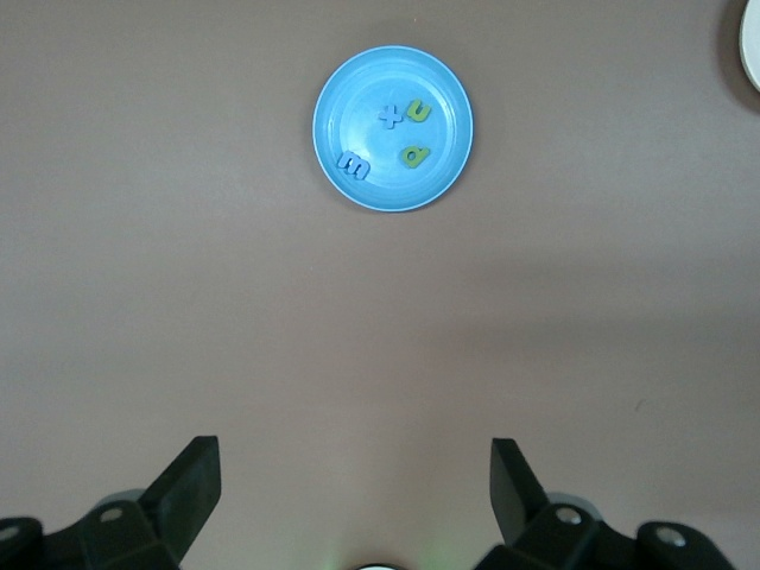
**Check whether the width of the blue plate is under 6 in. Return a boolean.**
False

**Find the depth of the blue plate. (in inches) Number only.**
23.1

